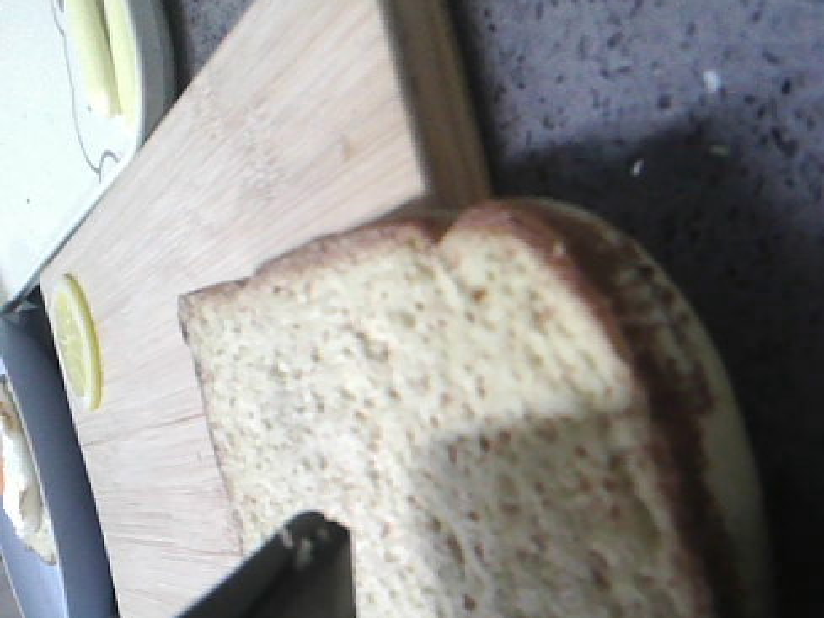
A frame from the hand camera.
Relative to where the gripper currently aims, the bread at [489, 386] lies 1 cm left and 2 cm up.
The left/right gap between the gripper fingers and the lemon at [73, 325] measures 20 cm left.
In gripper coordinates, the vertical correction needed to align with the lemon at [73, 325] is 5 cm down.
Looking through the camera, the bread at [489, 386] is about 12 cm away.
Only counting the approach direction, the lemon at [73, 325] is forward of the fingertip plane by 23 cm.
